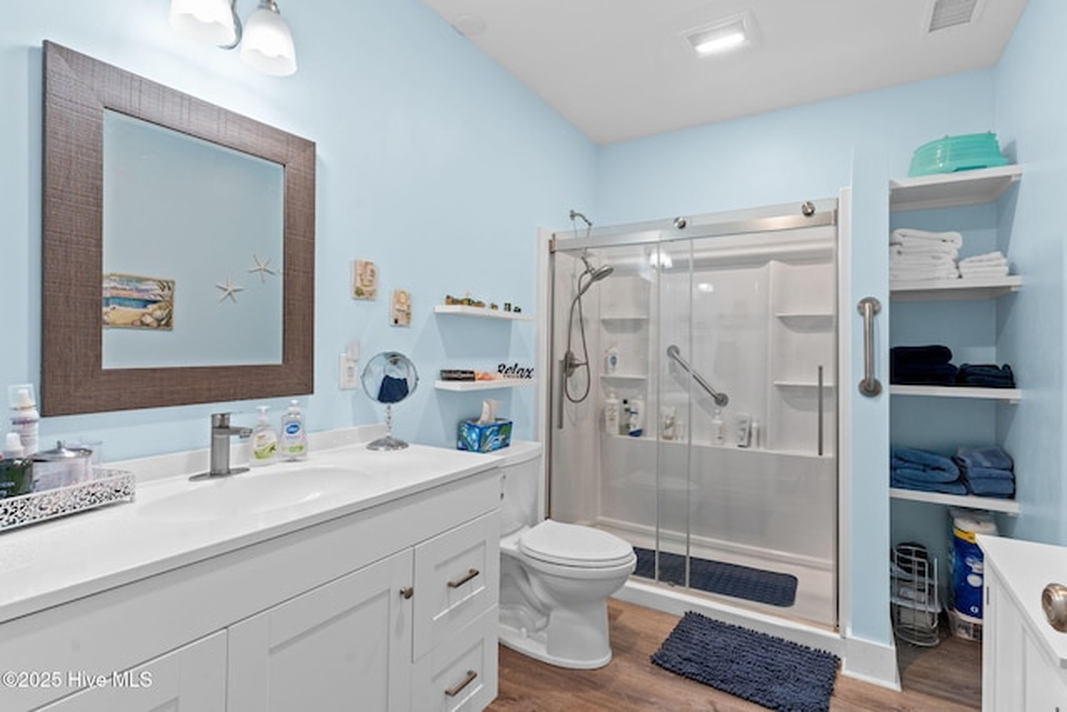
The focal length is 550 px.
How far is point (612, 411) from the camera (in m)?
3.014
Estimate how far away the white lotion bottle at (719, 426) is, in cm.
277.0
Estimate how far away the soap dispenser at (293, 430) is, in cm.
159.9
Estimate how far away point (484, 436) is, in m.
2.332
